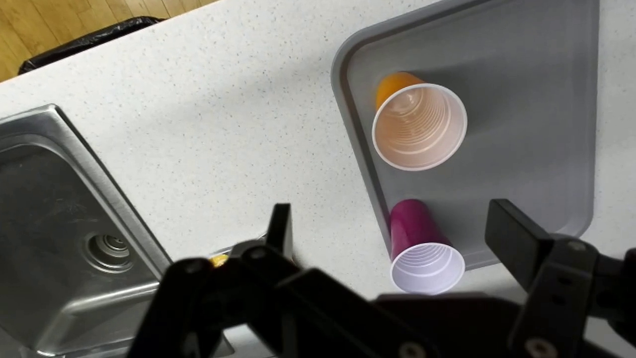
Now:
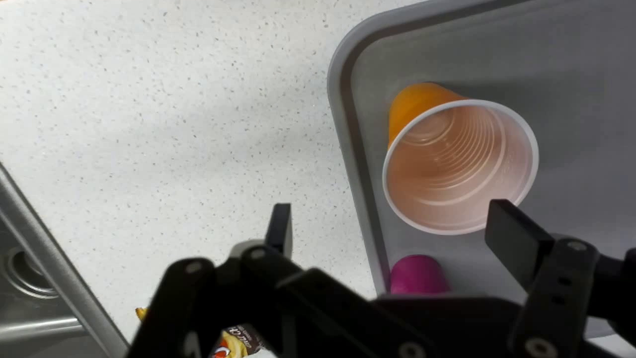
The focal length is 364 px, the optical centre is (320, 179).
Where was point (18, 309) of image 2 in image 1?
[94, 284]
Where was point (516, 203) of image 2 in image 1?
[459, 145]
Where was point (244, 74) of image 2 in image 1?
[272, 78]
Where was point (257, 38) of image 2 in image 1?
[279, 53]
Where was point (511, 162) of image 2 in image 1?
[455, 120]
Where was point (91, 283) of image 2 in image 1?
[164, 247]
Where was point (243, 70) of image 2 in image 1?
[270, 76]
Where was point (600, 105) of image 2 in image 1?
[524, 76]
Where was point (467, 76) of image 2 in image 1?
[428, 64]
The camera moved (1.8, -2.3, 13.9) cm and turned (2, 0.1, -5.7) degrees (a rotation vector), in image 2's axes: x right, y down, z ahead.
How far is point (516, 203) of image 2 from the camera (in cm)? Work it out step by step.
In image 1: (459, 145)
Lens distortion: small
With the camera's turn undone = (459, 145) rotated by (-2, -0.1, 5.7) degrees = (460, 172)
Shift in x = 460 - 516 = -56 px
Pixels from centre = 460 - 320 = 140 px
Depth = (focal length * move right - pixels from centre * move ahead) / shift = (364 * 1.8 - 140 * 13.9) / (-56) = (655.2 - 1946) / (-56) = -1290.8 / (-56) = 23.1 cm
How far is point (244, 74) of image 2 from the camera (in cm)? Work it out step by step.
In image 1: (272, 78)
Lens distortion: small
With the camera's turn undone = (272, 78) rotated by (-2, -0.1, 5.7) degrees = (281, 87)
Shift in x = 281 - 244 = 37 px
Pixels from centre = 281 - 320 = -39 px
Depth = (focal length * move right - pixels from centre * move ahead) / shift = (364 * 1.8 - (-39) * 13.9) / 37 = (655.2 - (-542.1)) / 37 = 1197.3 / 37 = 32.4 cm
